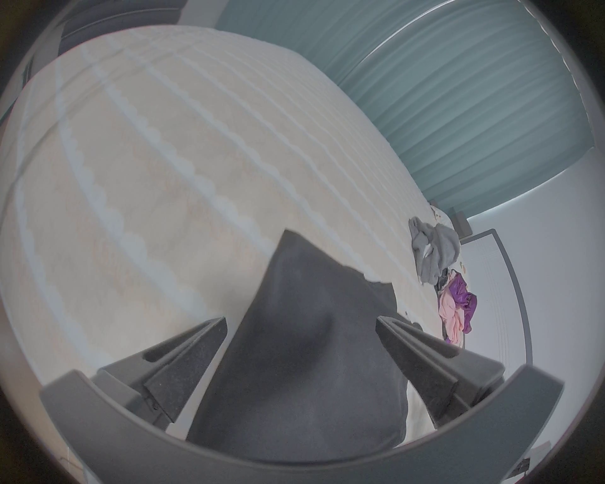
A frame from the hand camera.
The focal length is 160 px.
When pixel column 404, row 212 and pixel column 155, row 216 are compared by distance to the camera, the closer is pixel column 155, row 216.
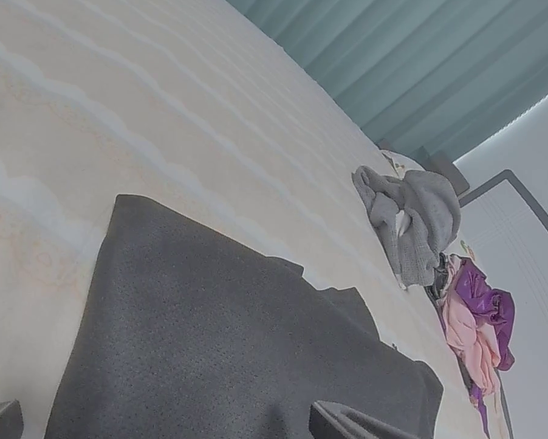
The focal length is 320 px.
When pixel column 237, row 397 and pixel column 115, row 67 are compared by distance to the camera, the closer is pixel column 237, row 397.
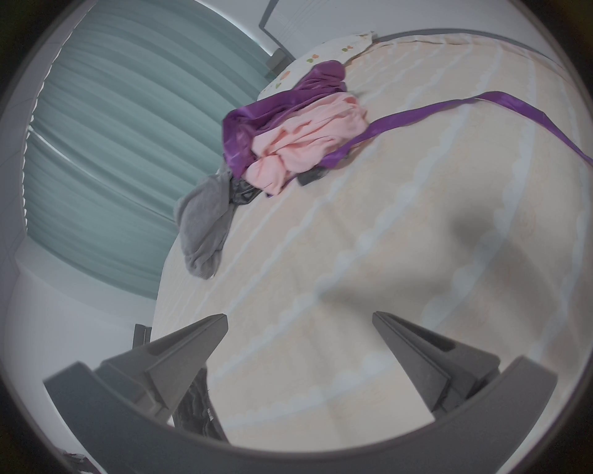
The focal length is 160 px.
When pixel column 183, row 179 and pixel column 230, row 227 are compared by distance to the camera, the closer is pixel column 230, row 227.
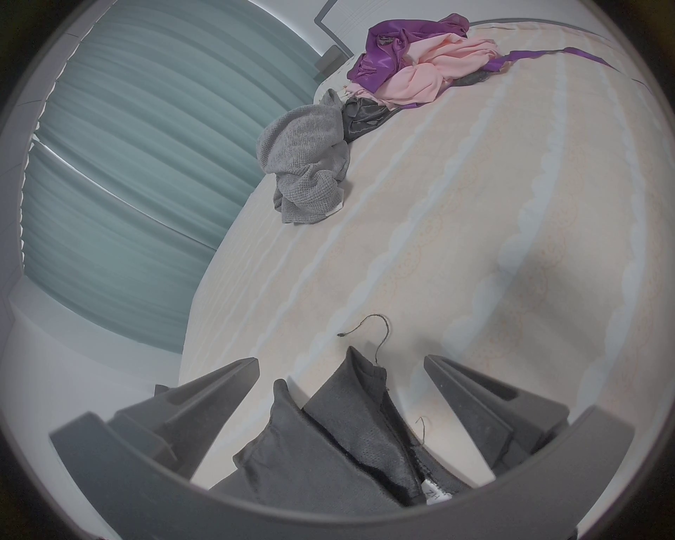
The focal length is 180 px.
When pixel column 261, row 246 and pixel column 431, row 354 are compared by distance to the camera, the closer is pixel column 431, row 354.
